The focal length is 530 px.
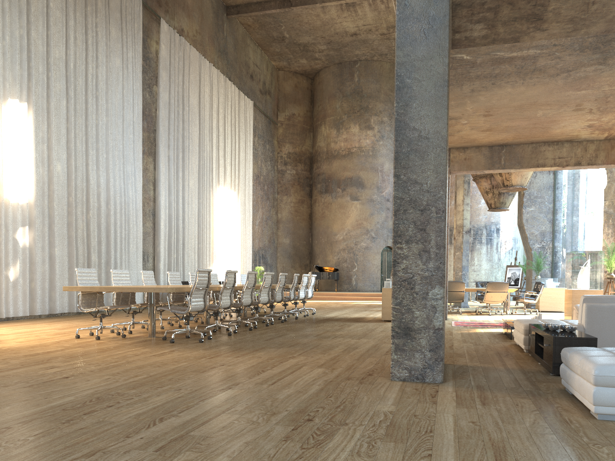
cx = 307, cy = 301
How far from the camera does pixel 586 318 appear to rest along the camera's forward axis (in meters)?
6.31

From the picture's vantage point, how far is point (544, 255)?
17.3 meters

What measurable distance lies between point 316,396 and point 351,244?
22.4 meters

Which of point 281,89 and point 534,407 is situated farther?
point 281,89

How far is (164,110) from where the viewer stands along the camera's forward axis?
1608cm

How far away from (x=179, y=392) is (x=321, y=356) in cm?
229

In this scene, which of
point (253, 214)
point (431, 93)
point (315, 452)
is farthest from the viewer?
point (253, 214)

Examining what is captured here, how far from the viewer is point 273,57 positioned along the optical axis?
2530 cm

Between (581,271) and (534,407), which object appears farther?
(581,271)

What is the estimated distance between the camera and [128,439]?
2.85 metres

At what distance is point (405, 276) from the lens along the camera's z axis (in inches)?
179

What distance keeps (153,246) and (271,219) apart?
11.1 m

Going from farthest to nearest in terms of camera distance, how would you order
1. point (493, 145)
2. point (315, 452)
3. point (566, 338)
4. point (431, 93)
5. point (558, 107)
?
point (493, 145), point (558, 107), point (566, 338), point (431, 93), point (315, 452)

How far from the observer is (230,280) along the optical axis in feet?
27.4

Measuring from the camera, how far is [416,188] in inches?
177

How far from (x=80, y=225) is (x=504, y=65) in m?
9.75

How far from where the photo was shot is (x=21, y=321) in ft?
34.8

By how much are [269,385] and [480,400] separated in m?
1.66

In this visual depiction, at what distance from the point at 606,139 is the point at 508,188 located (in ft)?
15.3

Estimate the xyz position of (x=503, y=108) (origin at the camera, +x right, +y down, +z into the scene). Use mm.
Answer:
(3363, -3320, 9052)

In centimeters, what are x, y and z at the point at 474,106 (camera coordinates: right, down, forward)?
(283, -332, 897)

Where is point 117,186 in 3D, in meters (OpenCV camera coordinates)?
(-4.98, -3.02, 13.82)

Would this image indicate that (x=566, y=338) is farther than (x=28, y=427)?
Yes
